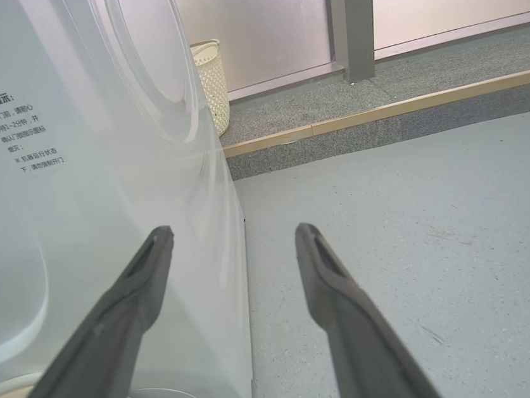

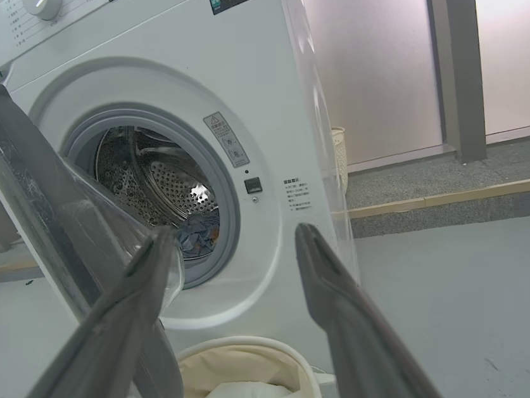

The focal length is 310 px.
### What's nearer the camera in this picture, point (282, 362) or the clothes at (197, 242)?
Point (282, 362)

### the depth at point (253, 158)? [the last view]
43.9 centimeters

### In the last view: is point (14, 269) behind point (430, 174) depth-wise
Yep

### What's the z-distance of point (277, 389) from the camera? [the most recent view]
55.0 centimeters

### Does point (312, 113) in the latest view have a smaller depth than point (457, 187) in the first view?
Yep

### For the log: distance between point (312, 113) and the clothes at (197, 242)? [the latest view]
35.8 centimeters

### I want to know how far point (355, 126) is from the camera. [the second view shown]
127.4 centimeters

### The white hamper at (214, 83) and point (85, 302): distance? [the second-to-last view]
69.7 centimeters

